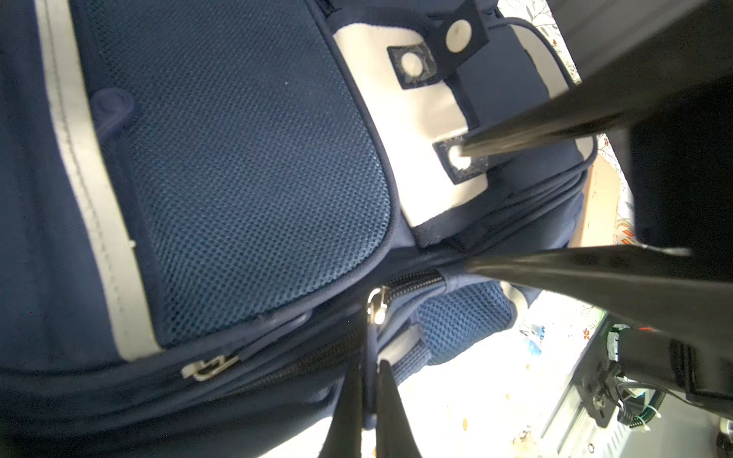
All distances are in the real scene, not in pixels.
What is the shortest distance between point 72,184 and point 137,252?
2.3cm

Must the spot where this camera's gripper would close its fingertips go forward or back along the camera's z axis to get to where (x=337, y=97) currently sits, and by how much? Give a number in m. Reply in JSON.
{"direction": "forward", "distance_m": 0.019}

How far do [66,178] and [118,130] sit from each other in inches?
0.76

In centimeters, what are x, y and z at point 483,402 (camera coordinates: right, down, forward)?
(11.6, 16.1, 25.3)

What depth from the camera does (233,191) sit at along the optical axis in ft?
0.29

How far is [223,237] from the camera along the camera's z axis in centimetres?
8.3

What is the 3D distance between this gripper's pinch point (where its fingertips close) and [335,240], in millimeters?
48

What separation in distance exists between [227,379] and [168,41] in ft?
0.38

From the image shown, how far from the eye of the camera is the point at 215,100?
9.4cm

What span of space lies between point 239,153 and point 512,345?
0.32 m

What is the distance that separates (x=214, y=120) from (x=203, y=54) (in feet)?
0.09

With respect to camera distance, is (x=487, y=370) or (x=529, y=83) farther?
(x=487, y=370)

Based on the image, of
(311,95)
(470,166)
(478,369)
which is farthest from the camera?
(478,369)

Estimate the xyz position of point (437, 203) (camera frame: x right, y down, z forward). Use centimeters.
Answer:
(3.5, -1.1, 12.7)

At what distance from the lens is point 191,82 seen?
3.68 inches

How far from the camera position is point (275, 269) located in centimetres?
8.7

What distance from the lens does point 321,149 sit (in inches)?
4.07

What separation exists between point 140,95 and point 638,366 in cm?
52.8

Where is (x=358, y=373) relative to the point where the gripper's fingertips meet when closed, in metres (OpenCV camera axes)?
(-0.002, -0.007, -0.010)

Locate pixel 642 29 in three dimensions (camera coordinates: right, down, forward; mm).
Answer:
(455, -305, 421)

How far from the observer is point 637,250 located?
8.8cm

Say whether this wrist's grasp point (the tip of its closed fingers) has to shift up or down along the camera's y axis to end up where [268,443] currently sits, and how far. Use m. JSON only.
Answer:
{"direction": "down", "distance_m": 0.021}

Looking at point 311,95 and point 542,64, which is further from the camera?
point 542,64

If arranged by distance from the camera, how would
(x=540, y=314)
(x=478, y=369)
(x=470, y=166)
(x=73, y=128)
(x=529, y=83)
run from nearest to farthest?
(x=73, y=128), (x=470, y=166), (x=529, y=83), (x=478, y=369), (x=540, y=314)

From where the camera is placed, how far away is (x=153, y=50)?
92 mm

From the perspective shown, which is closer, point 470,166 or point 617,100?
point 617,100

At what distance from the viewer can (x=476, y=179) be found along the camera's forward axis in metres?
0.14
